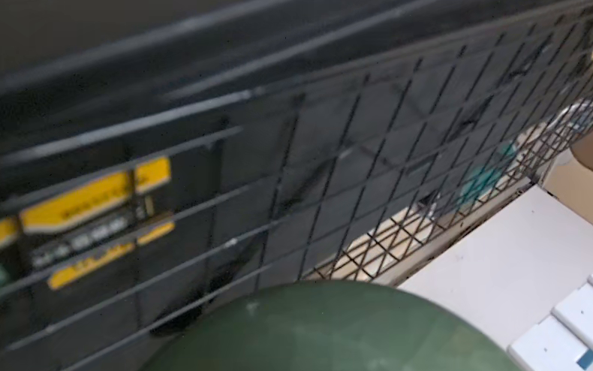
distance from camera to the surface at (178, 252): 0.081 m
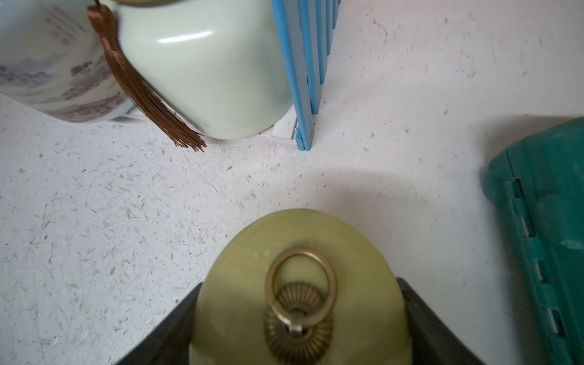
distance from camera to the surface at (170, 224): 0.189 m
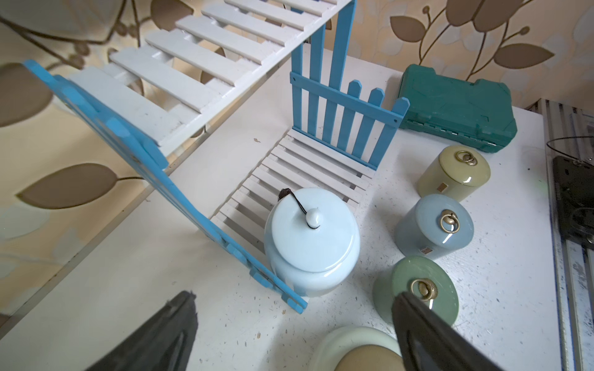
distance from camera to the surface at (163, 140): 0.120 m
